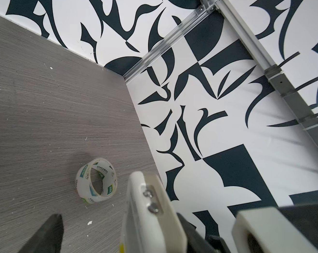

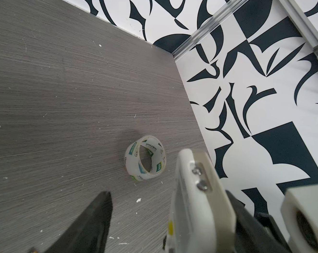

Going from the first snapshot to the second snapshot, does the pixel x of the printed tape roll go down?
no
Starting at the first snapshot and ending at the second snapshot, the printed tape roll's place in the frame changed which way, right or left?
right
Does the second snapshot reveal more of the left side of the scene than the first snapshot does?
yes
